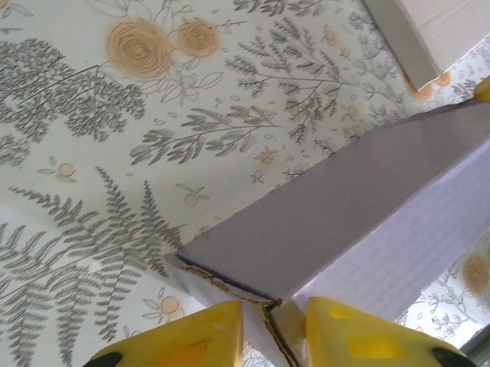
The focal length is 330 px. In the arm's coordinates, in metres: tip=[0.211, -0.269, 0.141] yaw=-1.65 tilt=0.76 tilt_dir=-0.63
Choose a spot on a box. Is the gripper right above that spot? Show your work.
Box: at (369, 226)
Going straight down, the gripper lands at: (276, 315)
Offset right in the picture ≈ 0.035 m
Offset up in the picture ≈ 0.026 m
Picture right, in the arm's axes = (cos(yaw), sin(yaw)) = (cos(-1.65), sin(-1.65)) = (-0.079, -0.997)
Picture up, in the arm's axes = (-sin(yaw), cos(yaw)) = (0.997, -0.079)
Move = offset right × picture right + offset up × picture up = 0.035 × (-0.079, -0.997) + 0.026 × (0.997, -0.079) = (0.023, -0.037) m
Target = tip + move = (0.211, -0.269) + (0.023, -0.037) = (0.234, -0.306) m
Length of the move = √(0.023² + (-0.037)²) = 0.044 m
Lined up (within 0.02 m)? 0.044 ≥ 0.02, so no
